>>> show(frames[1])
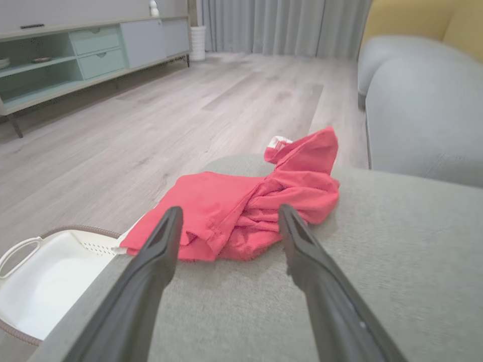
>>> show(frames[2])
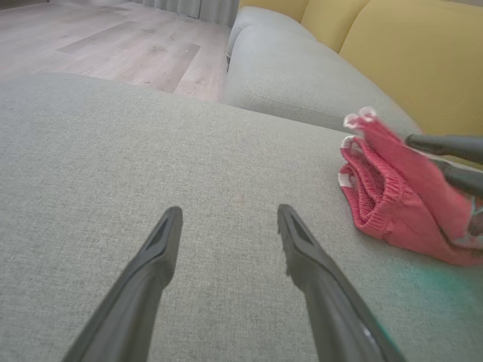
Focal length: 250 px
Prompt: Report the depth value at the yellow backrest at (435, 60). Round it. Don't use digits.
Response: eighty centimetres

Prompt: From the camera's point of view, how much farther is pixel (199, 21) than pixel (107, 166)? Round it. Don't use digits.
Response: two hundred ninety-five centimetres

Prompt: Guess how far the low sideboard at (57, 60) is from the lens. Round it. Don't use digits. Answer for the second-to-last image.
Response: one hundred fifty centimetres

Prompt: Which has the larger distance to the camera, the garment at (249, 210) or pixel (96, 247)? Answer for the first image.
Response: pixel (96, 247)

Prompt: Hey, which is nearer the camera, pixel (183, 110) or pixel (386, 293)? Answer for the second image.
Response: pixel (386, 293)

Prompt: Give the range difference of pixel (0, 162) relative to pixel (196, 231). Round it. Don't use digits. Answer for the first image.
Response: ninety centimetres

